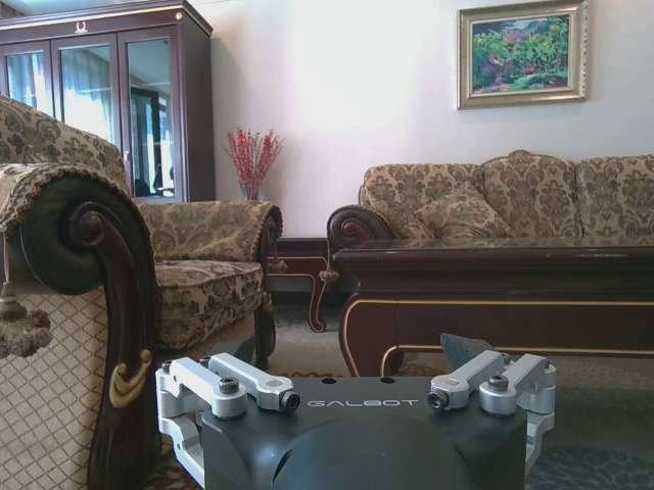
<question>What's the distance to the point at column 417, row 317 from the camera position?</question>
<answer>0.80 m</answer>
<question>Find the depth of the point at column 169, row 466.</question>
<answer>0.94 m</answer>
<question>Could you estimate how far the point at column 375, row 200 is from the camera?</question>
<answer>2.17 m</answer>
